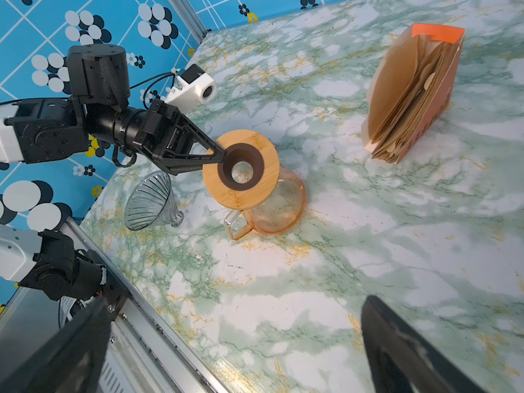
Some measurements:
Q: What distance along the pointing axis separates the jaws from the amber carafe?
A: About 27.6 cm.
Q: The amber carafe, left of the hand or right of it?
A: Right.
